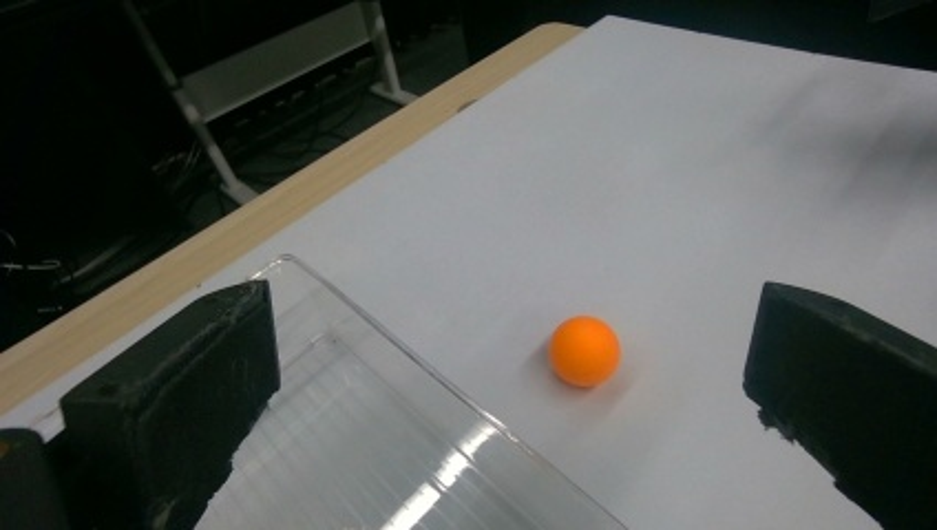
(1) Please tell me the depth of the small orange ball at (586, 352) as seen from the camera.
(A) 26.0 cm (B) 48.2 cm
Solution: A
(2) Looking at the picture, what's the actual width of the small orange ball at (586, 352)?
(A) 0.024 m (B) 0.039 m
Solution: B
